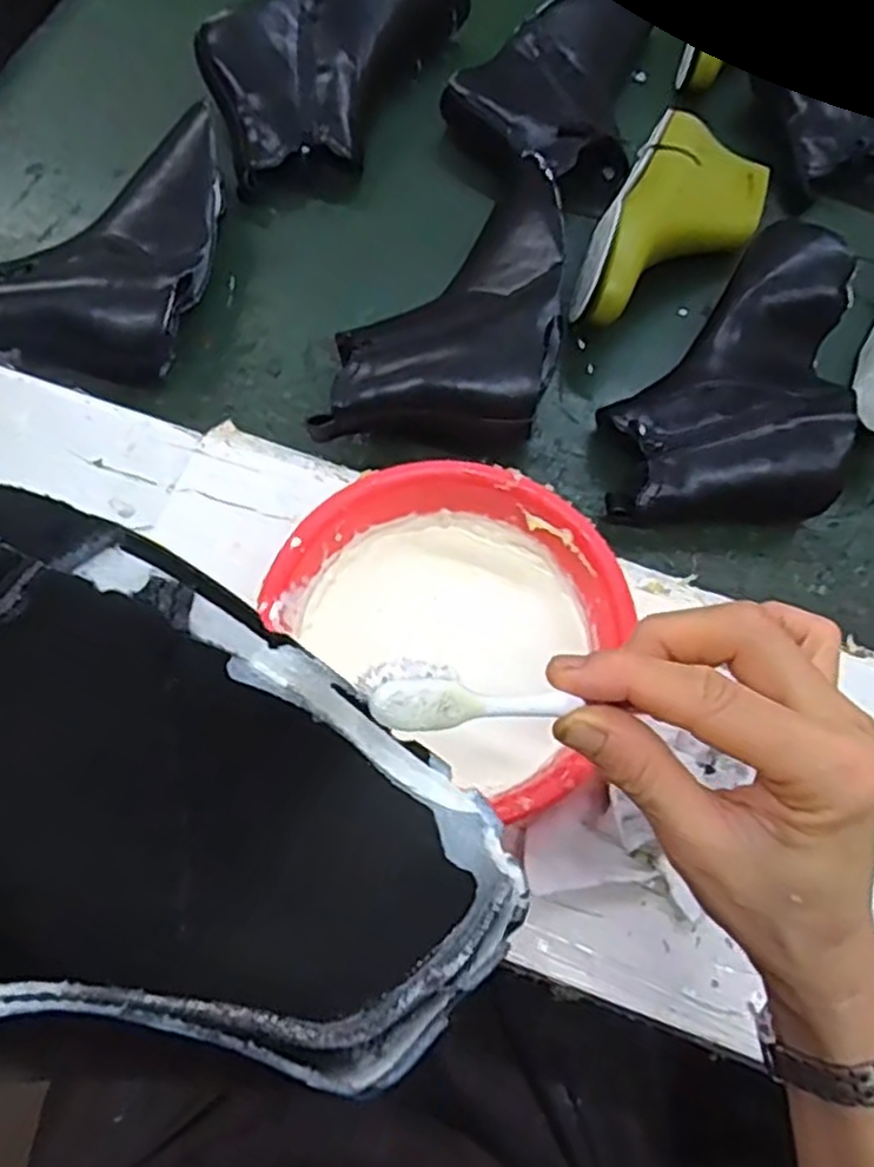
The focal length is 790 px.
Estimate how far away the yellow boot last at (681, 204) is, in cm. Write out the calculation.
Endpoints: (692, 114), (570, 323)
Actual span ~ 18.4 cm
Apparent span = sqrt((692 - 570)**2 + (323 - 114)**2) = 242 px
Depth = focal length * actual span / apparent span = 790 * 18.4 / 242 = 60.1 cm
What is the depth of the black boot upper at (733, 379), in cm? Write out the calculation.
Endpoints: (778, 221), (778, 522)
Actual span ~ 21.1 cm
Apparent span = 522 - 221 = 301 px
Depth = focal length * actual span / apparent span = 790 * 21.1 / 301 = 55.4 cm
